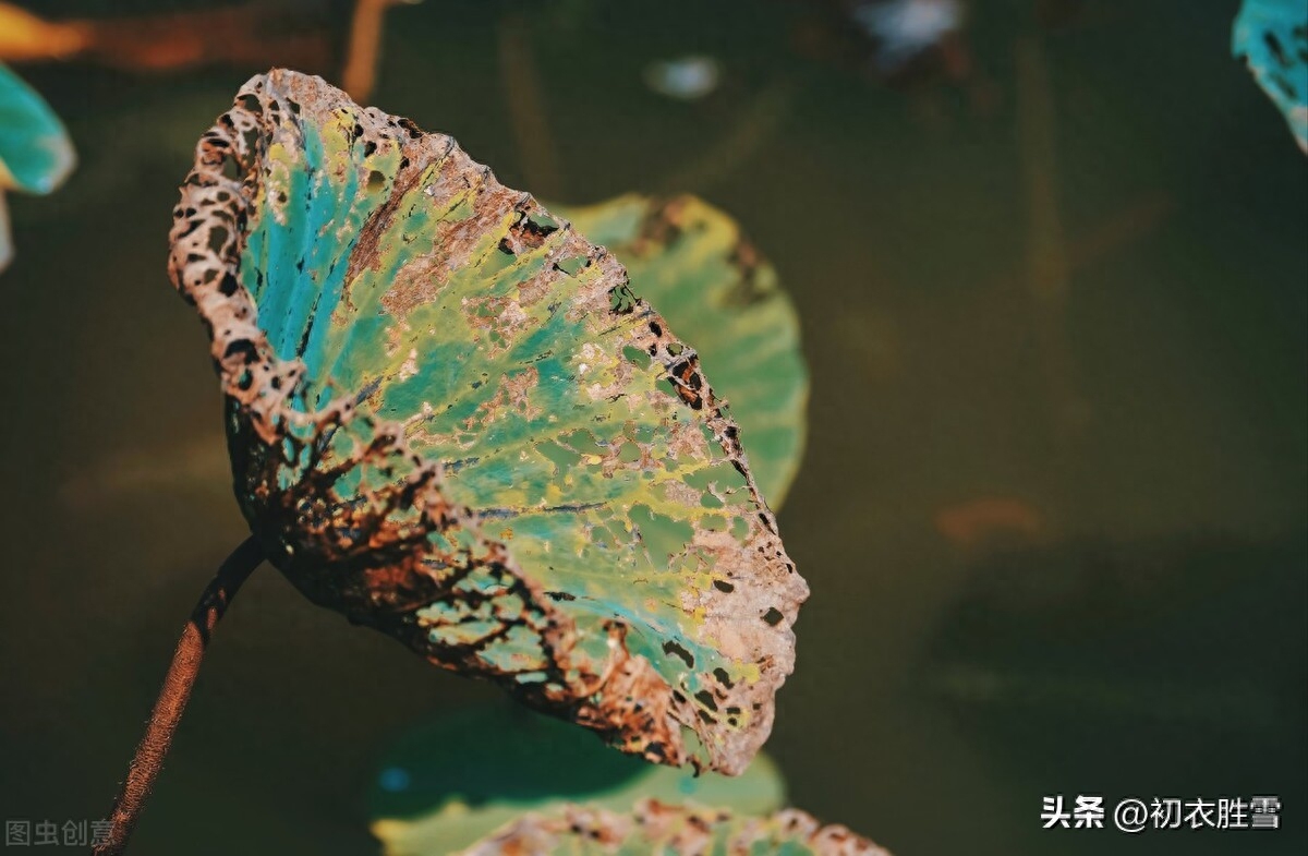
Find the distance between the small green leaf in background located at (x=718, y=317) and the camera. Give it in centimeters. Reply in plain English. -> The camera is 82.9 cm from the small green leaf in background located at (x=718, y=317).
